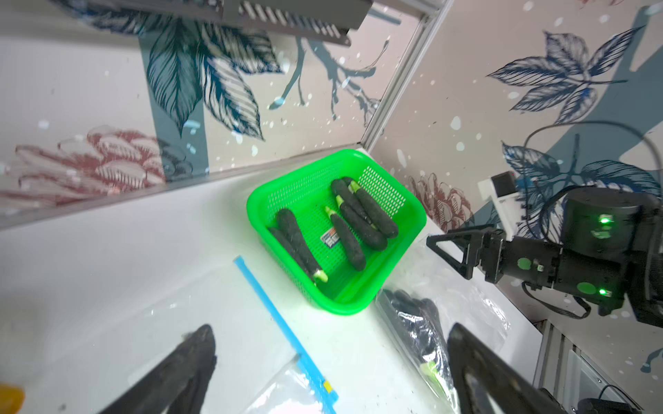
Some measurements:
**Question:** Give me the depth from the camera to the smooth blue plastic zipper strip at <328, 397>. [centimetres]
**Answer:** Estimated at 34.6 cm.

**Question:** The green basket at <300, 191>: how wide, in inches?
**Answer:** Around 10.3 in across.

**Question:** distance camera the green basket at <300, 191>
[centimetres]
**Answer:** It's roughly 52.0 cm from the lens.

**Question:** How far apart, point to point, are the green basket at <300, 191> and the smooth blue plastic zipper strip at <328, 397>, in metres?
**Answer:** About 0.348 m apart.

